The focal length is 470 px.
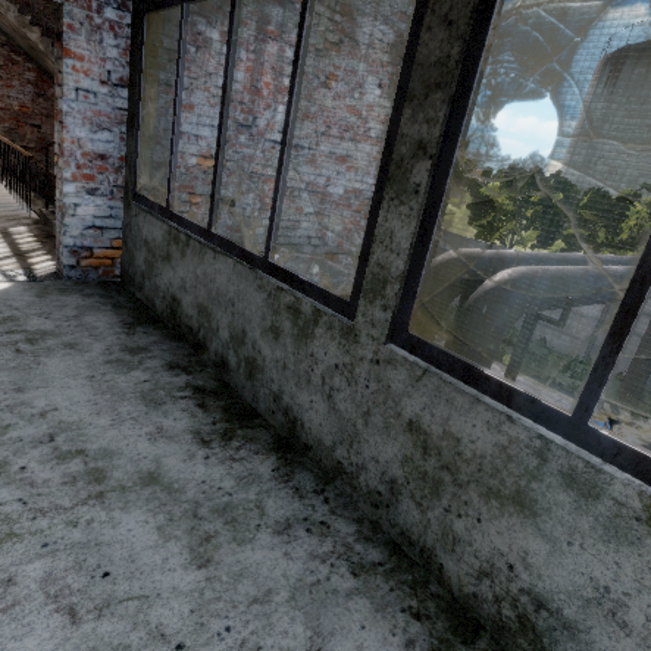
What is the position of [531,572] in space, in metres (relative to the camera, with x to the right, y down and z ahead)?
(0.69, 0.83, 1.61)

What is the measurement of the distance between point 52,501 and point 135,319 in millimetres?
2093

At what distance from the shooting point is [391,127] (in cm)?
192

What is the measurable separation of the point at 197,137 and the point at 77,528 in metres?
3.85

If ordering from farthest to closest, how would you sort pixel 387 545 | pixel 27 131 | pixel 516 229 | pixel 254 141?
pixel 516 229 → pixel 27 131 → pixel 254 141 → pixel 387 545

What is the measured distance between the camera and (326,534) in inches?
79.7

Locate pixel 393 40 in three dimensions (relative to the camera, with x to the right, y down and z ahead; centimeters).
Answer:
(79, -337, 563)

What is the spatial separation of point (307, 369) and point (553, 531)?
130 cm

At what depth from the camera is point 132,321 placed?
3.73 meters

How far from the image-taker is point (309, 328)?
241cm

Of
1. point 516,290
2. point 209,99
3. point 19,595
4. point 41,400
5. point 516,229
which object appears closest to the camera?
point 19,595

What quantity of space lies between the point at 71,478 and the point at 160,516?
459 millimetres

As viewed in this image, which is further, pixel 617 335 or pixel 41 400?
pixel 41 400

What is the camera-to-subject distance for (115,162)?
165 inches

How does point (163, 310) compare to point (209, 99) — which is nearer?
point (163, 310)

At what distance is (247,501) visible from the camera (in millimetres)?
2108

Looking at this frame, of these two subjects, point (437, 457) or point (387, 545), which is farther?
point (387, 545)

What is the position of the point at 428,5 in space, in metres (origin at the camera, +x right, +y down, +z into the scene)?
(0.37, -1.17, 1.74)

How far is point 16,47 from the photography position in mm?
11121

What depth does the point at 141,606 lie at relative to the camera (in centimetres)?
155

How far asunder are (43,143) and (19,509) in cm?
1343

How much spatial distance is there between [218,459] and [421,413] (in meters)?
1.07

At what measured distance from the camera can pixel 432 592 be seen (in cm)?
185
